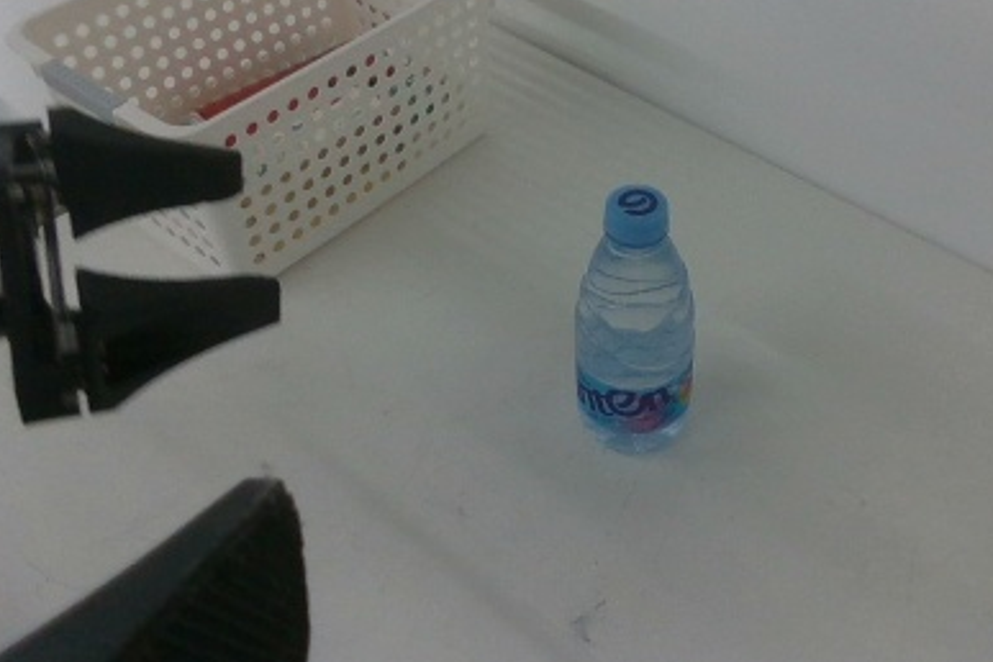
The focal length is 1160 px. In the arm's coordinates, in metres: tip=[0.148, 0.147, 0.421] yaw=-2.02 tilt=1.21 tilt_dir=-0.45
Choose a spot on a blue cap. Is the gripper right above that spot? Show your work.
Blue cap: pixel (635, 209)
Going straight down, the gripper lands: below the image
Error right in the image ~ 0.011 m
Error up in the image ~ 0.360 m
Image right, in the arm's axes = (cos(yaw), sin(yaw)) = (cos(-2.02), sin(-2.02)) = (-0.434, -0.901)
Image up, in the arm's axes = (-sin(yaw), cos(yaw)) = (0.901, -0.434)
Move = error right * image right + error up * image up = 0.011 * (-0.434, -0.901) + 0.360 * (0.901, -0.434) = (0.320, -0.166) m
Target = tip + move = (0.148, 0.147) + (0.320, -0.166) = (0.468, -0.019) m
Distance to move = sqrt(0.320**2 + (-0.166)**2) = 0.360 m
Lined up (within 0.02 m)? 0.360 >= 0.02, so no
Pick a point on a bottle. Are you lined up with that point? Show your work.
Bottle: pixel (635, 309)
Going straight down, the gripper lands: below the image
Error right in the image ~ 0.012 m
Error up in the image ~ 0.340 m
Image right, in the arm's axes = (cos(yaw), sin(yaw)) = (cos(-2.02), sin(-2.02)) = (-0.434, -0.901)
Image up, in the arm's axes = (-sin(yaw), cos(yaw)) = (0.901, -0.434)
Move = error right * image right + error up * image up = 0.012 * (-0.434, -0.901) + 0.340 * (0.901, -0.434) = (0.301, -0.158) m
Target = tip + move = (0.148, 0.147) + (0.301, -0.158) = (0.449, -0.011) m
Distance to move = sqrt(0.301**2 + (-0.158)**2) = 0.340 m
Lined up (within 0.02 m)? 0.340 >= 0.02, so no
